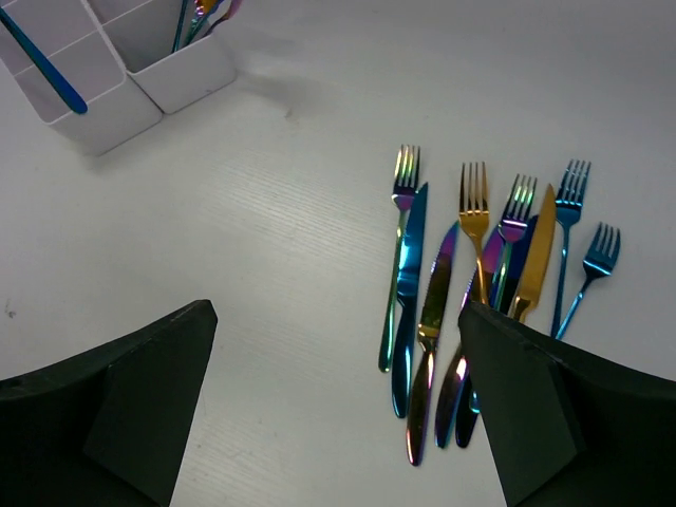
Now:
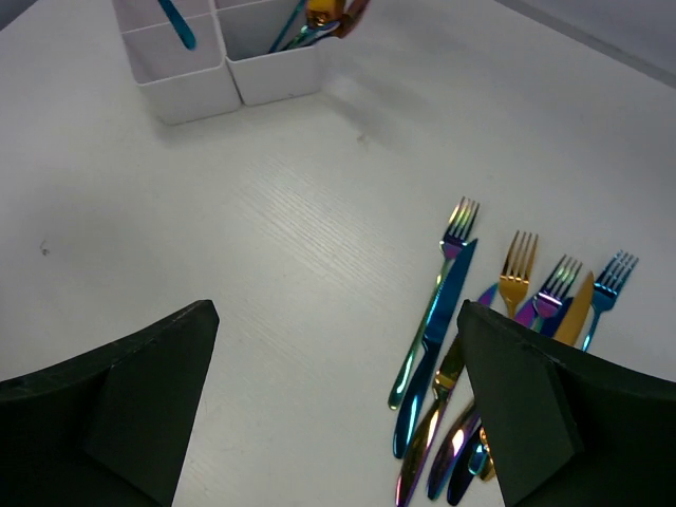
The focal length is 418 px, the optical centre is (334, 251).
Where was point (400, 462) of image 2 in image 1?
[405, 420]
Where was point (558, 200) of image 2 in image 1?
[499, 121]
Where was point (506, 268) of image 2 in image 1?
[463, 204]
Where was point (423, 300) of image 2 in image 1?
[388, 258]
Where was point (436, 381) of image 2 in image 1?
[421, 334]
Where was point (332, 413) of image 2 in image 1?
[327, 392]
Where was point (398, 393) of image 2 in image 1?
[387, 356]
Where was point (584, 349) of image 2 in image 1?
[558, 262]
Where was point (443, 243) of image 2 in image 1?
[395, 196]
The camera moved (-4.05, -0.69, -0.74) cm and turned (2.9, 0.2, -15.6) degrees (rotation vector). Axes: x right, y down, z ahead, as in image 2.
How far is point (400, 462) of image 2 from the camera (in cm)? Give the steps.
Same point in image 1: (405, 420)
Lens distortion: small
Corrected for the turn = (405, 420) rotated by (-2.9, -0.2, 15.6) degrees = (353, 458)
Shift in x = 353 − 400 = -47 px
Pixels from centre = 353 − 334 = 19 px
Depth = (focal length × move right − pixels from centre × move ahead) ÷ shift = (418 × (-4.05) − 19 × (-0.74)) ÷ (-47) = (-1692.9 − (-14.06)) ÷ (-47) = -1678.84 ÷ (-47) = 35.7 cm
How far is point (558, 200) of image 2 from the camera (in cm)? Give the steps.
Same point in image 1: (499, 121)
Lens distortion: small
Corrected for the turn = (499, 121) rotated by (-2.9, -0.2, 15.6) degrees = (521, 192)
Shift in x = 521 − 558 = -37 px
Pixels from centre = 521 − 334 = 187 px
Depth = (focal length × move right − pixels from centre × move ahead) ÷ shift = (418 × (-4.05) − 187 × (-0.74)) ÷ (-37) = (-1692.9 − (-138.38)) ÷ (-37) = -1554.52 ÷ (-37) = 42.0 cm
